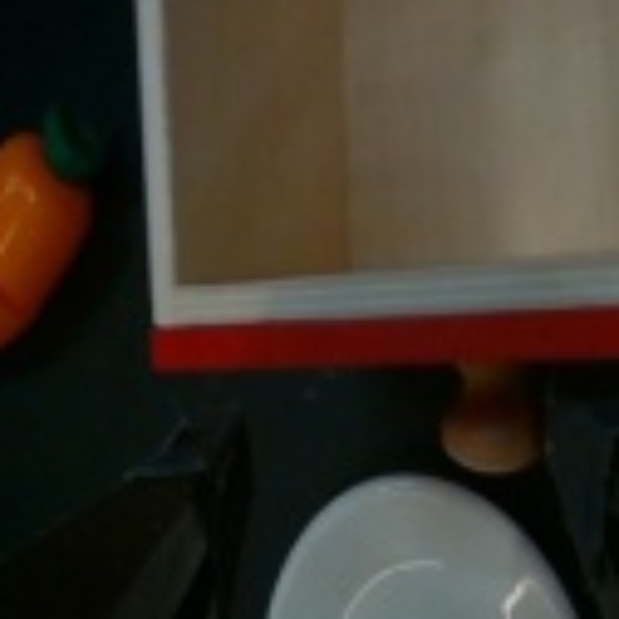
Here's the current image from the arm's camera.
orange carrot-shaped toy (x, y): <22, 238>
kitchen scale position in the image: no kitchen scale in view
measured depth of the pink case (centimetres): not found
